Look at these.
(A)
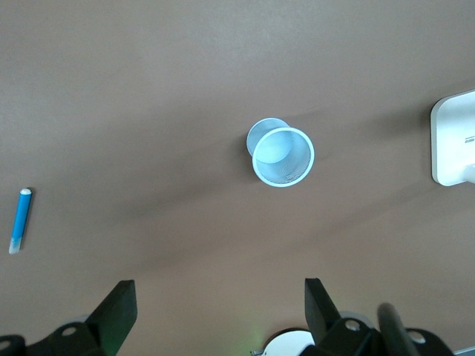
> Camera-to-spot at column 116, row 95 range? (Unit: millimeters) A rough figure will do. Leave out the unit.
452
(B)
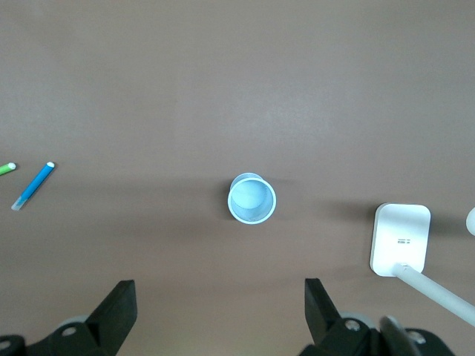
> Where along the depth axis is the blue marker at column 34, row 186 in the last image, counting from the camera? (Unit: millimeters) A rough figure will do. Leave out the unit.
605
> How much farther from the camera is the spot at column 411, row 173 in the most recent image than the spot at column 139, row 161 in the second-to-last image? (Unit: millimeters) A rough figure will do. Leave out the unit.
144
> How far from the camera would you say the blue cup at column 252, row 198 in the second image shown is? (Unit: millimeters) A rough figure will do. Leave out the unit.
629
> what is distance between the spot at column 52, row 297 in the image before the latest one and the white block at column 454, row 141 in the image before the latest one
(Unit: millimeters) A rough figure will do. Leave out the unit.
829
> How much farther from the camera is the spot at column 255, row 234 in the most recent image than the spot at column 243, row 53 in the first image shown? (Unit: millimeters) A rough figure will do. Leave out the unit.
200
